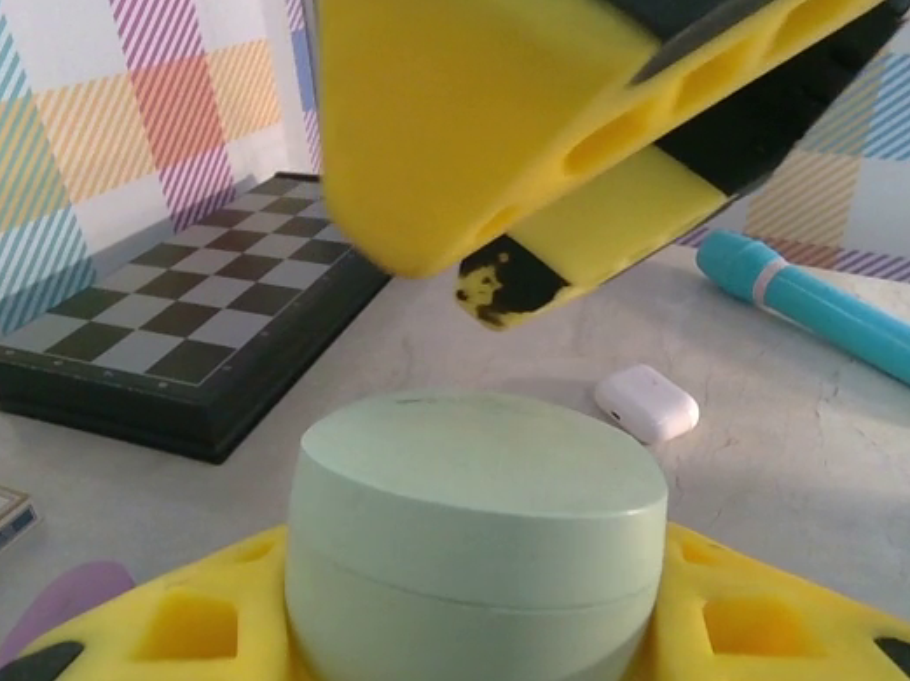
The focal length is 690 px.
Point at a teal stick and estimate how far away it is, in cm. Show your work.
Pixel: (865, 325)
Endpoints: (848, 354), (873, 305)
Apparent span = √((873 − 848)² + (354 − 305)²) = 55 px
True span ≈ 3.6 cm
Distance = focal length × true span / apparent span = 690 × 3.6 / 55 = 45.2 cm
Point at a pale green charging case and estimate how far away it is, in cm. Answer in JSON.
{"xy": [472, 535], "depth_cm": 5.5}
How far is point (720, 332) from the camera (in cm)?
49.8
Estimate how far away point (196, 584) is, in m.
0.068
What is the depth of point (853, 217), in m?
0.629
